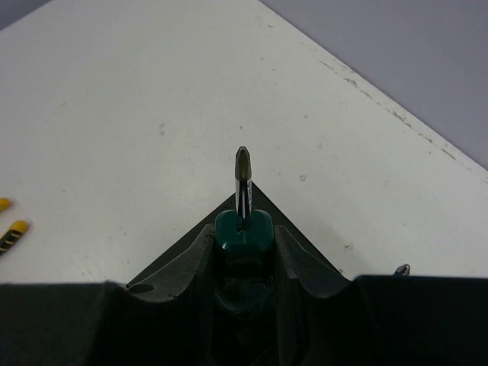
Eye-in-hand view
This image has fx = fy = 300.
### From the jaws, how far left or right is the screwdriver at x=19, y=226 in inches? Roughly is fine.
10 in left, roughly.

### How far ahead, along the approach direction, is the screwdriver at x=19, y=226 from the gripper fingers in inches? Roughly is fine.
About 4 in along the axis.

